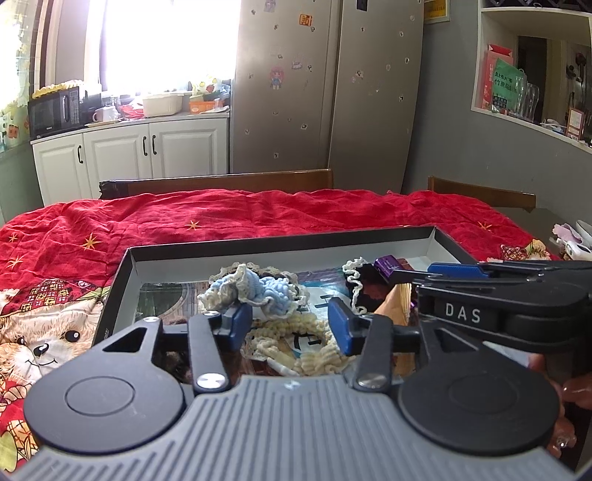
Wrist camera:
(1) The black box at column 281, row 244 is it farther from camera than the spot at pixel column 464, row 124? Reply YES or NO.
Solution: NO
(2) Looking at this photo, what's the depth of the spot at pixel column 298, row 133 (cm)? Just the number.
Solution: 119.0
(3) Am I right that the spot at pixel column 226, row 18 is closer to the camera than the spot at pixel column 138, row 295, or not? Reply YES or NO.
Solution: NO
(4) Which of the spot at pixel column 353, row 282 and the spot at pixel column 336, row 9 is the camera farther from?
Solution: spot at pixel column 336, row 9
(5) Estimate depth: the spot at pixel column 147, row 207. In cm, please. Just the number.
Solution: 35.6
